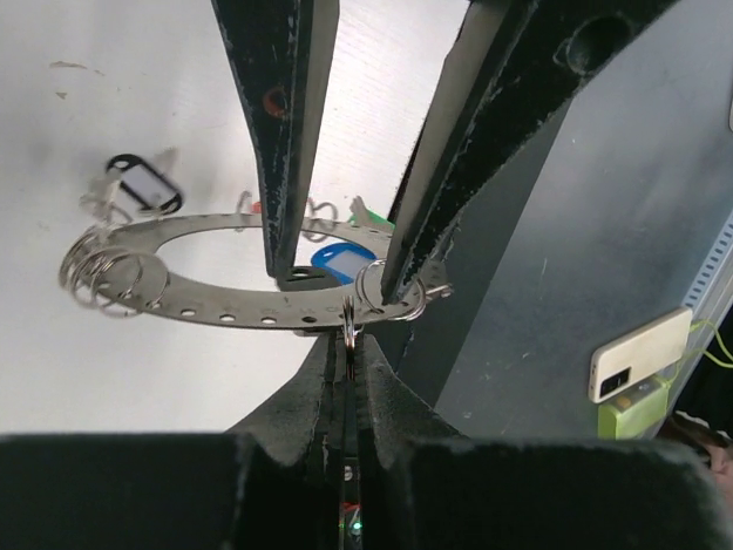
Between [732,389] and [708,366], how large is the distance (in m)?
0.05

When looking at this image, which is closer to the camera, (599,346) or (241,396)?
(241,396)

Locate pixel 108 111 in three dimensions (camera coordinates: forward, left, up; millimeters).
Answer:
(293, 151, 95)

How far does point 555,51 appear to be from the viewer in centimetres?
7.6

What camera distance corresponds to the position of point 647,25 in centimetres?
7.1

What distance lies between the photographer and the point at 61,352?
1.093 ft

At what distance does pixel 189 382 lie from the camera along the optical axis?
0.38 meters

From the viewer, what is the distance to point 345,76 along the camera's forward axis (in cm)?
34.7

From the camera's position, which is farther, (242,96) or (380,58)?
(380,58)

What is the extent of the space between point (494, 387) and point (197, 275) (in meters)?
0.34

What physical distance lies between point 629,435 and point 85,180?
685 millimetres

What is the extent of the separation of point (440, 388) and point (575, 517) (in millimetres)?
490

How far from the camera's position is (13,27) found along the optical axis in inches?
10.25

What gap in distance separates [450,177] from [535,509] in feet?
0.24

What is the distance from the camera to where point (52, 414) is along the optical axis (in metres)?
0.35

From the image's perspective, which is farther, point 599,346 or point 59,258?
point 599,346

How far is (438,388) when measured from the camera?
50.5cm

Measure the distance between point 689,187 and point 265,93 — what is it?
0.61 meters

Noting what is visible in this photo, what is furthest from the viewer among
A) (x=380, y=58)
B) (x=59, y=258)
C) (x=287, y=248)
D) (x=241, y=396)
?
(x=241, y=396)

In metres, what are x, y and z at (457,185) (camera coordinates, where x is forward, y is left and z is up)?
(0.098, -0.017, 0.017)

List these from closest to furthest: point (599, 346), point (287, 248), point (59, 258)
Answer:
1. point (287, 248)
2. point (59, 258)
3. point (599, 346)

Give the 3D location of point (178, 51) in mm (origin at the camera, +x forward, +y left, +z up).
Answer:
(298, 111, 132)

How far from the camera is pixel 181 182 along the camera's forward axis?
32.6 centimetres
